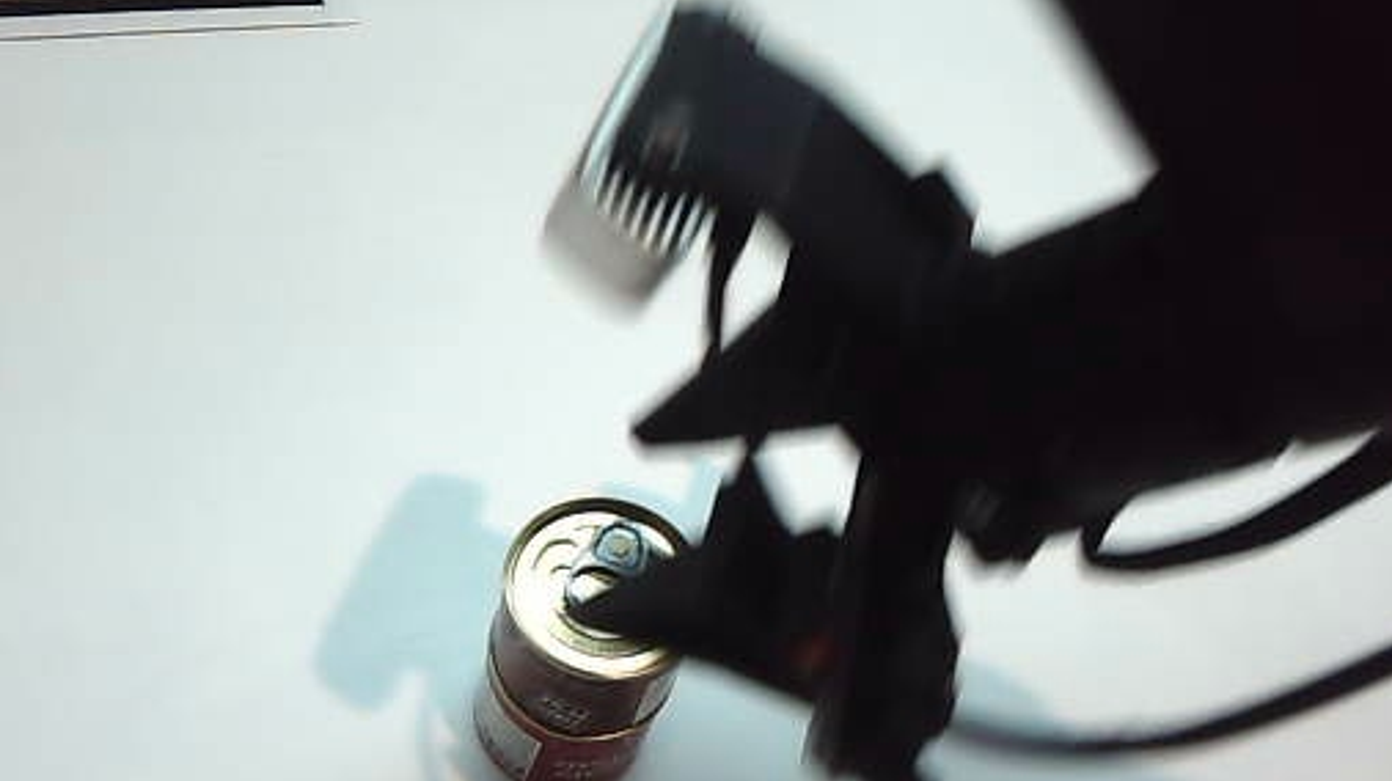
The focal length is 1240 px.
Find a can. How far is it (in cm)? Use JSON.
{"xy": [579, 683], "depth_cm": 31.5}
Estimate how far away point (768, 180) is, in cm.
22.7
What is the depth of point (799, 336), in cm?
26.9
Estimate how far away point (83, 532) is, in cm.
37.7
